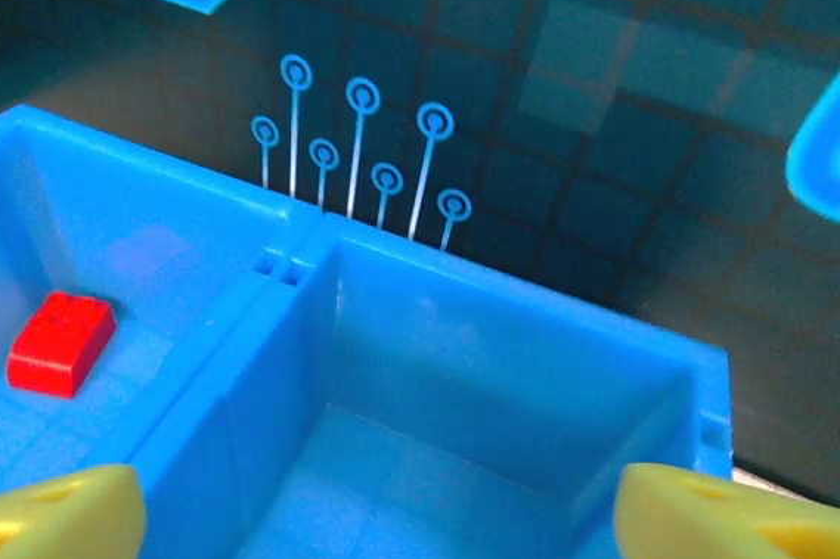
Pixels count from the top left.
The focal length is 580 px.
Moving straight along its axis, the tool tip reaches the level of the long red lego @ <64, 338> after 6.6 in.
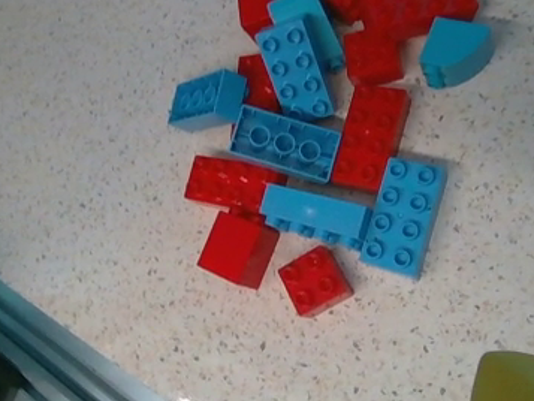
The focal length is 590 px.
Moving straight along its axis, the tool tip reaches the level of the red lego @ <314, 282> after 8.2 in.
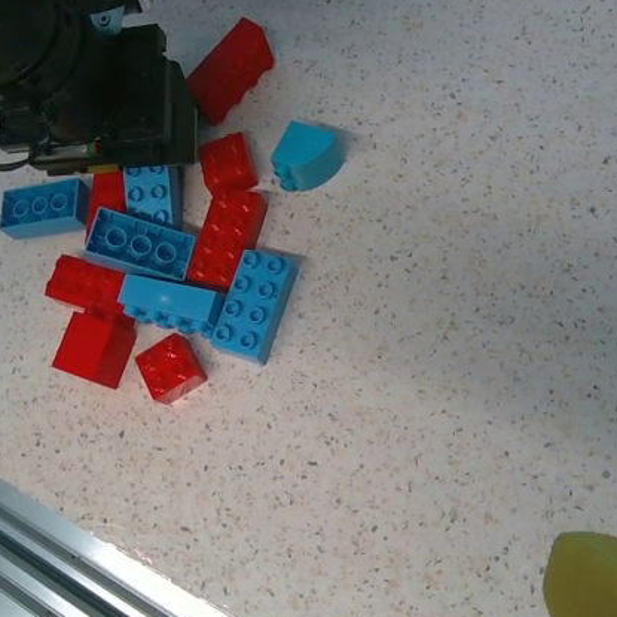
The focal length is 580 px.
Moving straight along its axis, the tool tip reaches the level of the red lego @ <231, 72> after 14.1 in.
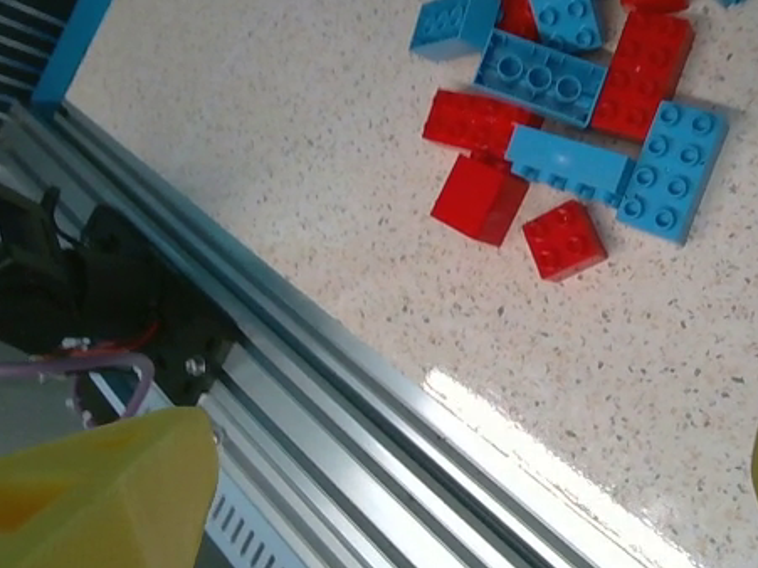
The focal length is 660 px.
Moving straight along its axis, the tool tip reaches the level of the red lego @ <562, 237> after 8.7 in.
